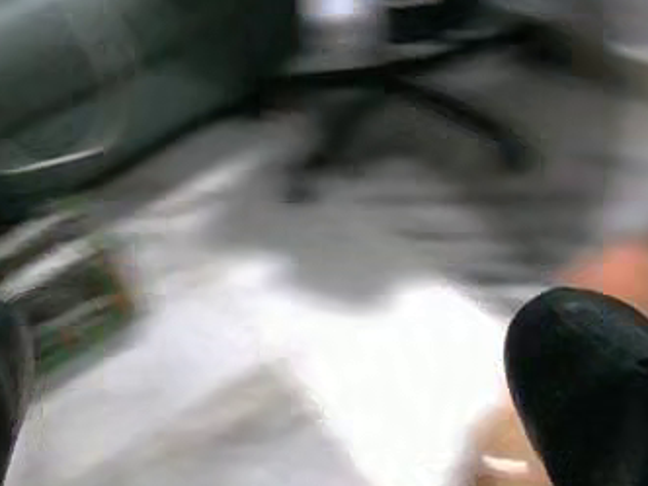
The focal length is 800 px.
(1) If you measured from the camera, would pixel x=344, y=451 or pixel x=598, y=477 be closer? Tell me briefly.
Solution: Pixel x=598, y=477, I think.
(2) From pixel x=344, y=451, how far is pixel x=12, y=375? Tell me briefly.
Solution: Around 946 mm, point to point.
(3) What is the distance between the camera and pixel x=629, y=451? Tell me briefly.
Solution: The depth is 79 mm.
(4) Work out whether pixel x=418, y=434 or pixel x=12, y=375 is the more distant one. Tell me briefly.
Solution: The farther one is pixel x=418, y=434.
